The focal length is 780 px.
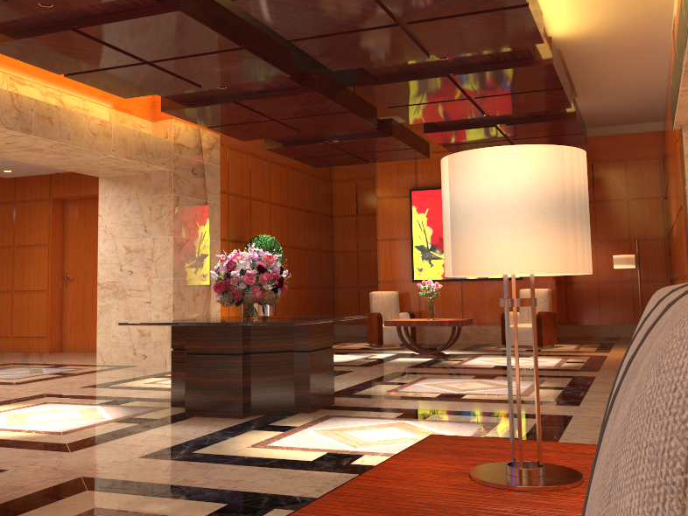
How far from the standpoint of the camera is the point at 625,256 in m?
11.4

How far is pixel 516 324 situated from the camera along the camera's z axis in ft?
5.84

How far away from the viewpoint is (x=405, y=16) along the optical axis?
6.47 meters

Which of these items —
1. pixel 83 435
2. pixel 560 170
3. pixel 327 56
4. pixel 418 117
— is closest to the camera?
pixel 560 170

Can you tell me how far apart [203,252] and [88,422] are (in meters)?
5.87

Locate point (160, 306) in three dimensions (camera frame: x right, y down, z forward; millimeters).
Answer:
(-2591, 683, 10966)

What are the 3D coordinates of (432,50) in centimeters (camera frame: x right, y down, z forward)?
(86, -201, 743)

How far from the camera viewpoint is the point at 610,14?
9077mm

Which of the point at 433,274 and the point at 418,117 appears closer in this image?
the point at 418,117

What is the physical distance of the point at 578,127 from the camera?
11198 mm

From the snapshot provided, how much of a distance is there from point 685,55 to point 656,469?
21.2 ft

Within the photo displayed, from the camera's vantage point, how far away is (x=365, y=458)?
4.57 meters

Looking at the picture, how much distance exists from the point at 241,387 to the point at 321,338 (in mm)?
843

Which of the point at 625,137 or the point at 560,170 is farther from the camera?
the point at 625,137

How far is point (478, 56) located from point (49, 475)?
5786 mm

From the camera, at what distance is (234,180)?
13.3 metres

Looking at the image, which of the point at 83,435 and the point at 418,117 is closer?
the point at 83,435

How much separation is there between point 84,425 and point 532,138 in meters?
8.41

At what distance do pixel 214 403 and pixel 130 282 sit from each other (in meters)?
5.47

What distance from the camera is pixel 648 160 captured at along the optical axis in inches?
597

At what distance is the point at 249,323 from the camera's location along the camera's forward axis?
5916 mm

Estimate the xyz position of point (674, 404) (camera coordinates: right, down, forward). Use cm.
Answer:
(11, 5, 25)

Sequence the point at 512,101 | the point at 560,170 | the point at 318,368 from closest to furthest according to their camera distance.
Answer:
the point at 560,170
the point at 318,368
the point at 512,101
